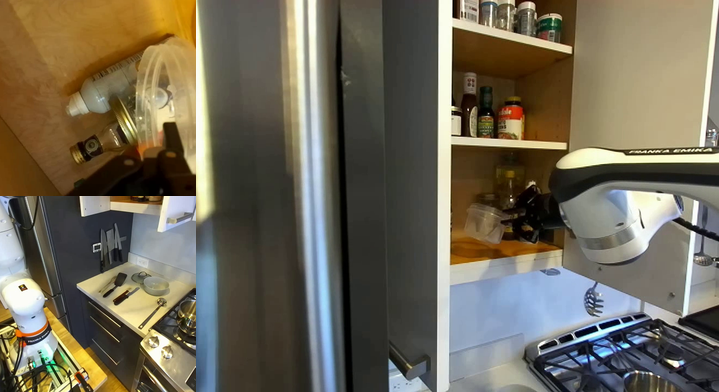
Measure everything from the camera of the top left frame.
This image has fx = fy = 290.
Which is at a greater distance from the camera, point x=163, y=149 or the white bottle at x=105, y=93?
(1) the white bottle at x=105, y=93
(2) point x=163, y=149
1
Which is at a greater distance from the camera, point x=88, y=95 or the gold-lidded jar at x=123, y=118?
(1) point x=88, y=95
(2) the gold-lidded jar at x=123, y=118
1
Which is at a greater distance from the camera, point x=126, y=123 or point x=140, y=179?
(1) point x=126, y=123
(2) point x=140, y=179
1
Which is at a greater distance from the camera, point x=19, y=137 or point x=164, y=61?
(1) point x=19, y=137
(2) point x=164, y=61
1
From the camera, how far is point x=118, y=149?
(1) 422 mm
(2) 263 mm
1
How far is point x=164, y=61 to point x=118, y=149?
(1) 245 mm
(2) 390 mm
1
What's the spatial distance between the white bottle at x=105, y=93 and the gold-lidded jar at x=123, y=118?
(1) 127 mm
(2) 543 mm
(3) 263 mm
(4) 61 mm
4
